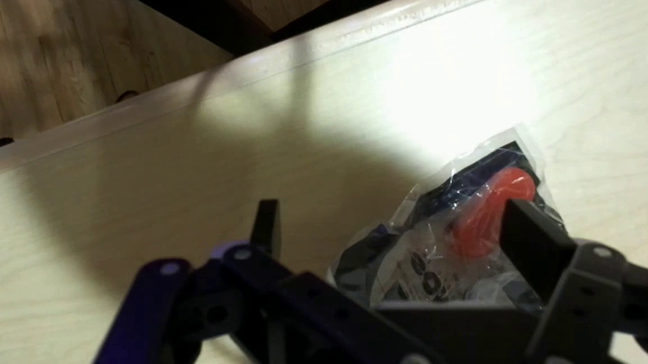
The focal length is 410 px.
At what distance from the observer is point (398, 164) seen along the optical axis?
0.921 feet

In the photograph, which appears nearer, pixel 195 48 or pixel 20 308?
pixel 20 308

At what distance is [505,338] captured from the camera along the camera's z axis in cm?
8.7

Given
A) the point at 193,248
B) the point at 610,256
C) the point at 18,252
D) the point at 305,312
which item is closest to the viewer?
the point at 305,312

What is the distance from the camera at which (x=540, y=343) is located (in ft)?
0.245

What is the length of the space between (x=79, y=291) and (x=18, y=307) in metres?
0.070

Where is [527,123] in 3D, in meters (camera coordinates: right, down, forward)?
(0.129, -0.037, 0.263)

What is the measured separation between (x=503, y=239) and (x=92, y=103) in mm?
1315

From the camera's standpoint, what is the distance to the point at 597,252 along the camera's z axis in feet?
0.384

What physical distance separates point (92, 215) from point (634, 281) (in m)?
0.352

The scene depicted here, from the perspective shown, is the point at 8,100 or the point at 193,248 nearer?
the point at 193,248

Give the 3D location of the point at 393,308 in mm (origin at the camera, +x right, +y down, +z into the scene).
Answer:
(16, 29, 95)

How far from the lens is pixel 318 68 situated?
0.287 m

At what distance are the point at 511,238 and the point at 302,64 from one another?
19.0 cm

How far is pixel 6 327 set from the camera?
1.198ft

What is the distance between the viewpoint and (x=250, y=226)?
305 mm

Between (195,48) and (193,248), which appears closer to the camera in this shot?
(193,248)

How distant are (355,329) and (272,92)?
0.781ft

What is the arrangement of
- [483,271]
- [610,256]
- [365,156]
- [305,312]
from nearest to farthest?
[305,312] → [610,256] → [483,271] → [365,156]

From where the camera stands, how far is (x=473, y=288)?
0.843 ft

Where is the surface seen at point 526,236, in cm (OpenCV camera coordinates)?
(7.0, 1.9, 14.4)

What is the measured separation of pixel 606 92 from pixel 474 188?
0.315 feet

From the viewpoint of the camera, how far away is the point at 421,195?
0.278 metres
